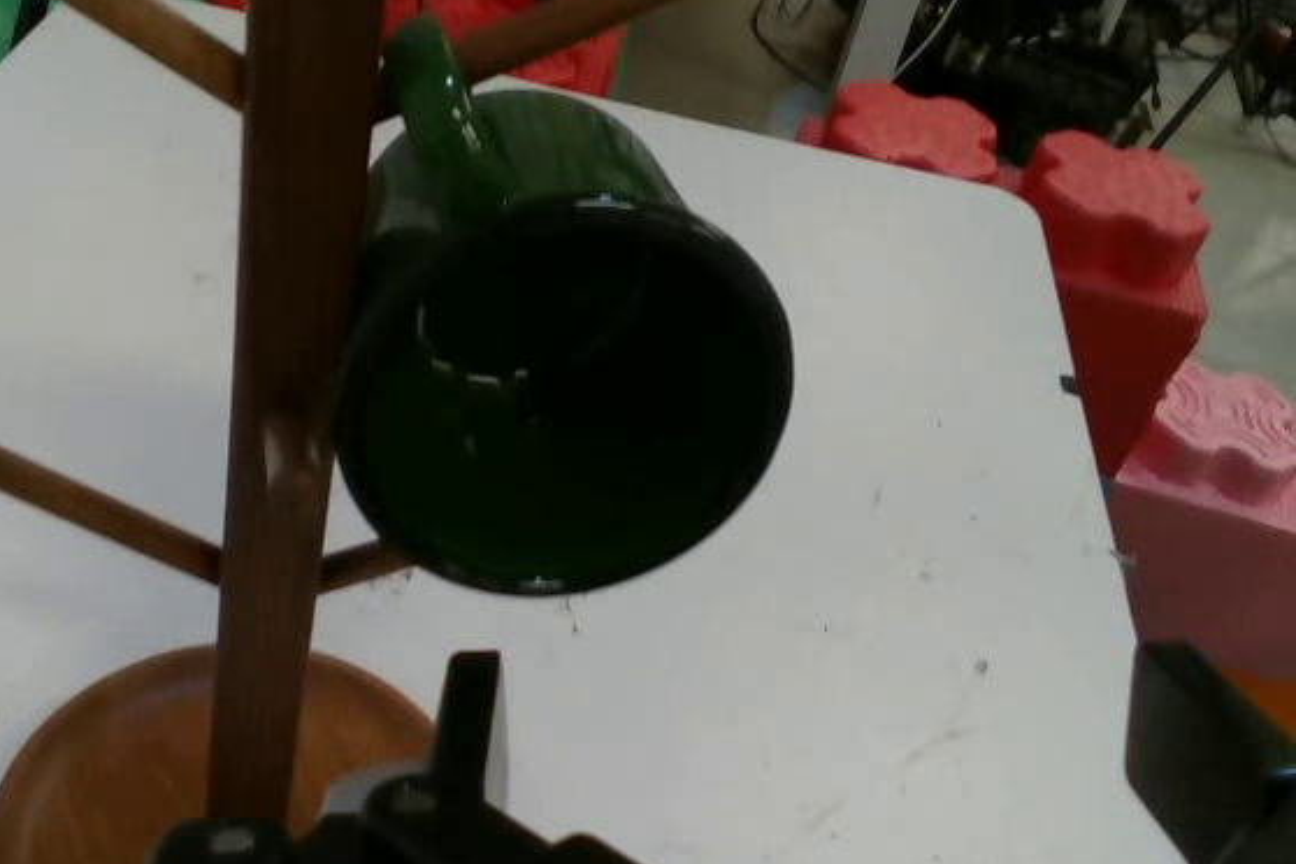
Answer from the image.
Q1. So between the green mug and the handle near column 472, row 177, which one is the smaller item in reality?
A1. handle

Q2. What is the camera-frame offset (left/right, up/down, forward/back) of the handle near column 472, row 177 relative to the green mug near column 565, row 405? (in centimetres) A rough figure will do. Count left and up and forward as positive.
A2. (2, 4, -9)

